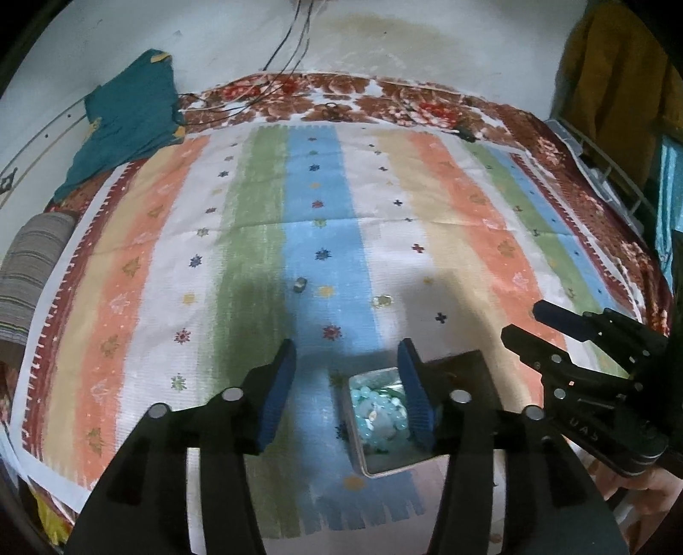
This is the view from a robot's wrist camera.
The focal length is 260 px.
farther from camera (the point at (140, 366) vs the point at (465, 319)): The point at (465, 319).
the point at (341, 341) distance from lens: 29.9cm.
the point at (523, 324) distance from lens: 33.1cm.
